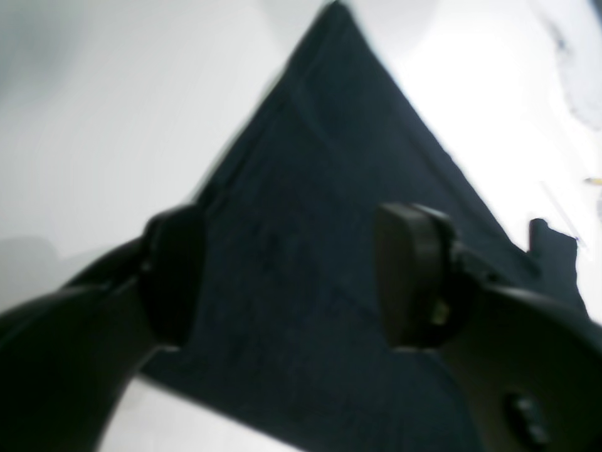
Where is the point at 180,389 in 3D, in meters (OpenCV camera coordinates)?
(-0.066, 0.090, 0.185)

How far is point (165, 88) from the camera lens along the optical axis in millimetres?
216

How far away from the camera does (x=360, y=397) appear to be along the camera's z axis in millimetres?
261

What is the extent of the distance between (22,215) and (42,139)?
0.135ft

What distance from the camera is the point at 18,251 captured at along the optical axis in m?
0.159

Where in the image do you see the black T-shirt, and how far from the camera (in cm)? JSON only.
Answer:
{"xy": [319, 189], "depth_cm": 26.8}

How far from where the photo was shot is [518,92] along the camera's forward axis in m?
0.531

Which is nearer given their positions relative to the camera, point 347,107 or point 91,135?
point 91,135

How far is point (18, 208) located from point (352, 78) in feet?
0.899

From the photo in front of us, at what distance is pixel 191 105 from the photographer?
0.734 ft

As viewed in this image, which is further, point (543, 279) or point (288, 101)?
point (543, 279)

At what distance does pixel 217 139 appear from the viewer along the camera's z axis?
0.749 ft

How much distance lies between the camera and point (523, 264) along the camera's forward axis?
44.2 cm

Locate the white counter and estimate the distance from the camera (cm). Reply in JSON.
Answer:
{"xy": [43, 125], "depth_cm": 17.5}

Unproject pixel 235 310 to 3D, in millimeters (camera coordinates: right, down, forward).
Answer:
(-41, 53, 212)

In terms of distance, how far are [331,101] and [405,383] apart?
9.84 inches

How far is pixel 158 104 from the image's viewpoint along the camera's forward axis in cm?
21.1

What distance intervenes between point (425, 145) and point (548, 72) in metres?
0.460
